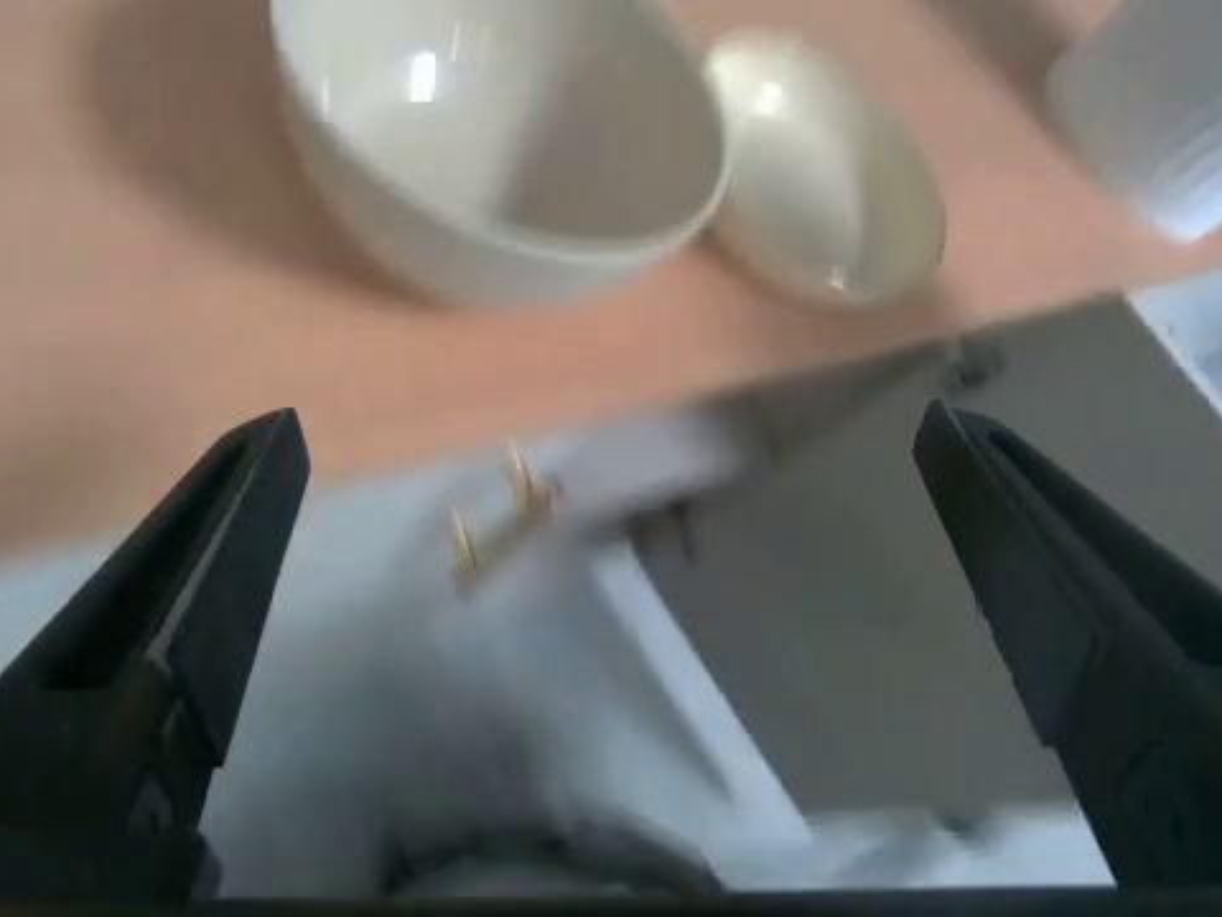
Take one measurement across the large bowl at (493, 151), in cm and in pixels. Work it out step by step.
True span ≈ 12.9 cm
Opposite edges: (301, 151), (724, 151)
Apparent span = 724 - 301 = 423 px
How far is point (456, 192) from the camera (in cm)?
29.4
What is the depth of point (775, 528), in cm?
83.4
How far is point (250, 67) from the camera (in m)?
0.282
